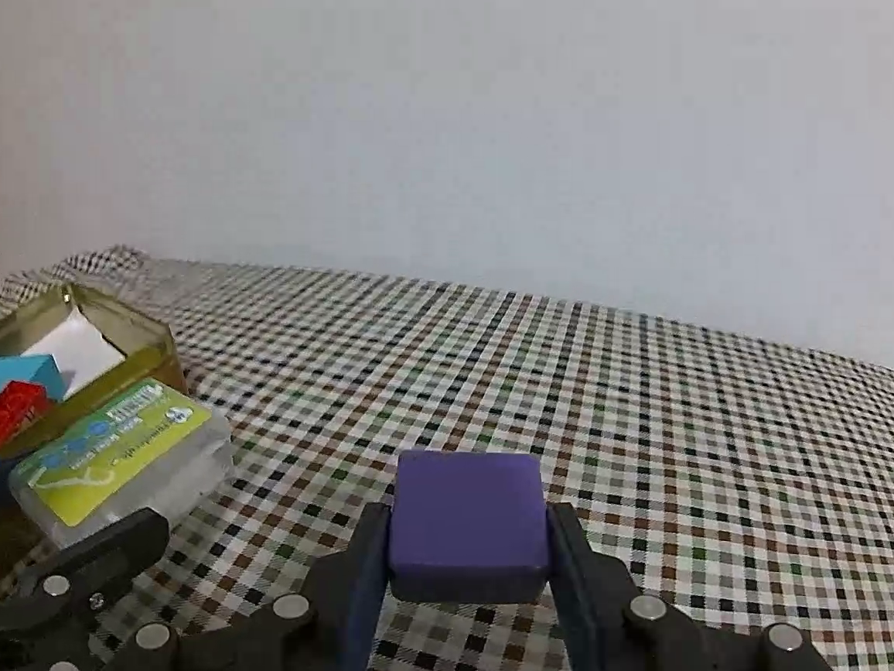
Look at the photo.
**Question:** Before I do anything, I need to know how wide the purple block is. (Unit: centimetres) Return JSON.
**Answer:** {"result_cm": 3.8}

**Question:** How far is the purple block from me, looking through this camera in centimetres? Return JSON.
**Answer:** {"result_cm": 11.1}

